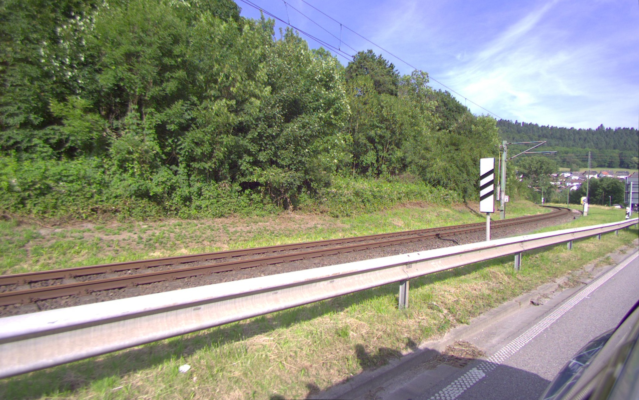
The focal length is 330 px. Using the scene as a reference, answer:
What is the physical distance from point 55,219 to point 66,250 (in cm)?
273

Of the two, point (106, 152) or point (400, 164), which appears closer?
point (106, 152)

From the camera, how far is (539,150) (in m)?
32.4

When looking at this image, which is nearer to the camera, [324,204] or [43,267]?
[43,267]

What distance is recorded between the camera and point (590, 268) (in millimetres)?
7462

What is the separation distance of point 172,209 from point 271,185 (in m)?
5.32

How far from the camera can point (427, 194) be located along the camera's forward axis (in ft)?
109

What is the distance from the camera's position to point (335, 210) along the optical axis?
22290 millimetres

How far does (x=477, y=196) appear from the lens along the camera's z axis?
1797 inches

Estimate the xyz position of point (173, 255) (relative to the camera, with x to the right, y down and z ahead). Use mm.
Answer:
(-4759, 1903, 11106)

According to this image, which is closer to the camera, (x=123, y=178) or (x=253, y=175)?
(x=123, y=178)

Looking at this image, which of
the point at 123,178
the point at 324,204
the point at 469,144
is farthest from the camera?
the point at 469,144

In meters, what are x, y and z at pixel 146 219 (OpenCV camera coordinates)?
(-7.20, 0.94, 14.06)

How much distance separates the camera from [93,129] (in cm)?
1380

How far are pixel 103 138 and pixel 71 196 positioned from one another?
343cm

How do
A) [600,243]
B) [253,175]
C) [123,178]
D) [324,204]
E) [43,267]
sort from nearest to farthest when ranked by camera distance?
[43,267] < [600,243] < [123,178] < [253,175] < [324,204]

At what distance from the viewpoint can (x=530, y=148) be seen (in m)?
32.9

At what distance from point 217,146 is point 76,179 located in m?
6.87

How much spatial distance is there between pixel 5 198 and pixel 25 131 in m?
6.53

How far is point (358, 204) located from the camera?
2461 centimetres

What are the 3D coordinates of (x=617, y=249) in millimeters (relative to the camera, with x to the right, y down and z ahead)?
(9249, 1572, 10103)

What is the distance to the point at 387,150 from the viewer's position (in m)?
45.9

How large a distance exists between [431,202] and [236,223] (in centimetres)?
2360
